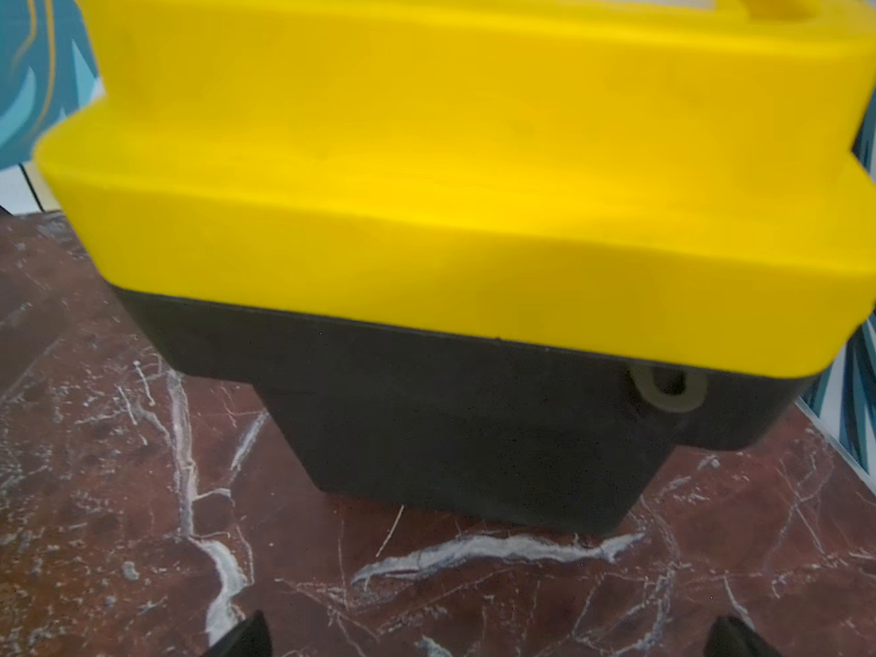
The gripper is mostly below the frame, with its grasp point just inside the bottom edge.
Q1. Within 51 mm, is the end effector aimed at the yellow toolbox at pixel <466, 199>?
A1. No

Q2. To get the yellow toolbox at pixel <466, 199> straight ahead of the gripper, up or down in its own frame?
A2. up

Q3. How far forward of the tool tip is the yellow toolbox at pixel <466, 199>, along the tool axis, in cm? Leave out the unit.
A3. 2.4

